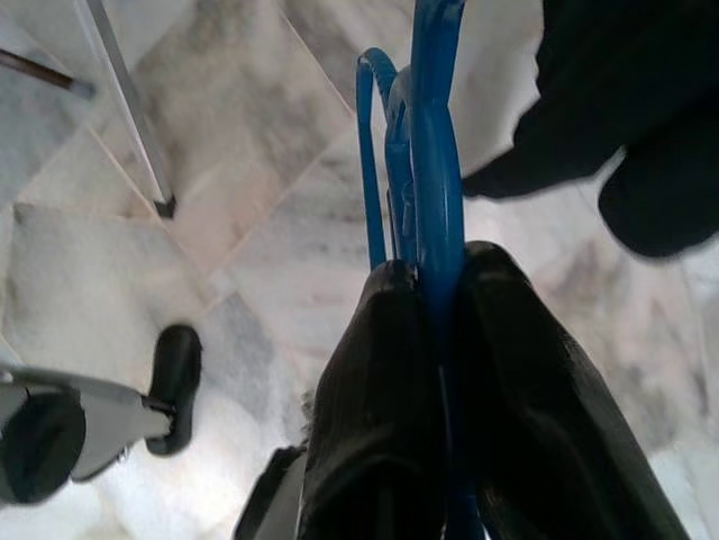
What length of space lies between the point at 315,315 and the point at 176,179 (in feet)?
0.96

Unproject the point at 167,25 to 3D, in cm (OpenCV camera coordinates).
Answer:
(-29.3, -37.2, 69.6)

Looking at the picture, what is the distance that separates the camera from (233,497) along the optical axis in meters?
0.68

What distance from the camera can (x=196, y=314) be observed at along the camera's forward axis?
2.251 ft

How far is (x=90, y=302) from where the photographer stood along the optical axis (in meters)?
0.69

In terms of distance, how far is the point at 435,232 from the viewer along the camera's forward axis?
76 mm

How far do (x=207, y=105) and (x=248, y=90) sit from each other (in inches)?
2.64

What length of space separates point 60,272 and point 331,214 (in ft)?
1.39

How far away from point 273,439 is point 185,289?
25.9cm

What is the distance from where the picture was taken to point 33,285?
69.6 centimetres

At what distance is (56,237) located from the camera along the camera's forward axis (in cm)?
69.6

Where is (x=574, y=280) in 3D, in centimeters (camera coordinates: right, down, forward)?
(32.5, 1.9, 68.7)

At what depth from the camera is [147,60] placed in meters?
0.69

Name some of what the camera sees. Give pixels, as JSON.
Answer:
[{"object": "blue hanger", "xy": [422, 146]}]

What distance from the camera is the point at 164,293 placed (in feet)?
2.26
